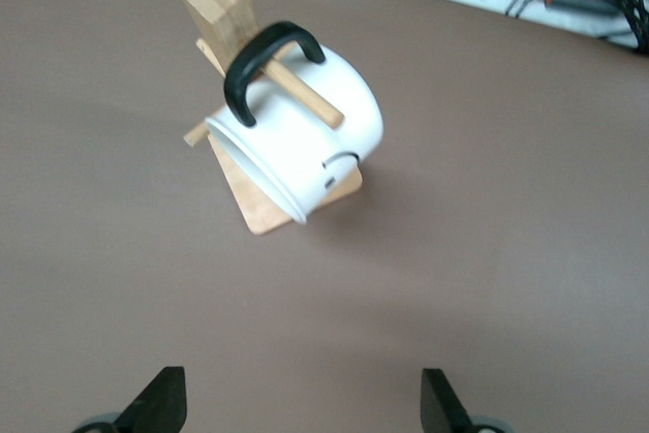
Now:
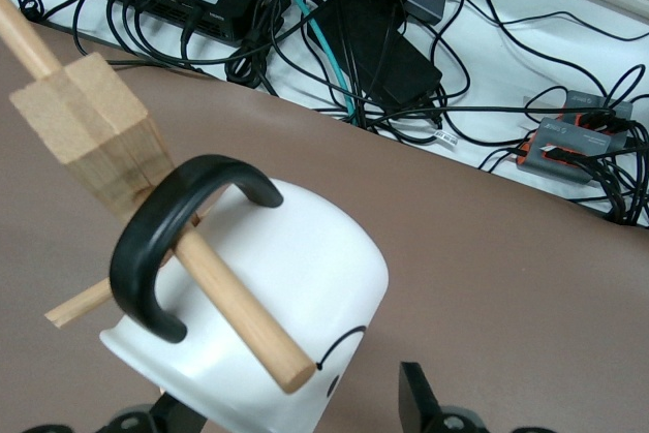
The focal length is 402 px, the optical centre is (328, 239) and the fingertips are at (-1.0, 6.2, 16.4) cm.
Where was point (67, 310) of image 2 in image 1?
[195, 134]
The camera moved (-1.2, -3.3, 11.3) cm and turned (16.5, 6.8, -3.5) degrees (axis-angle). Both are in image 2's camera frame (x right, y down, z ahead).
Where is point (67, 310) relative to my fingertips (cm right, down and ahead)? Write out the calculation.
Same point in image 1: (195, 134)
Lens distortion: small
Corrected for the turn = (195, 134) rotated by (-16.5, -6.8, 3.5) degrees = (149, 241)
Parallax in x = 149 − 67 = 82 px
Pixels from centre = 149 − 328 = -179 px
Depth = (focal length × move right − pixels from centre × move ahead) ÷ parallax = (402 × (-1.2) − (-179) × 11.3) ÷ 82 = (-482.4 − (-2022.7)) ÷ 82 = 1540.3 ÷ 82 = 18.8 cm
Right of the camera ≈ -12.4 cm
Down from the camera ≈ 3.4 cm
Offset = (right, down, depth) − fingertips = (-12.4, 3.4, 18.8) − (-1.0, 6.2, 16.4) = (-11.4, -2.8, 2.4) cm
Between the fingers? no
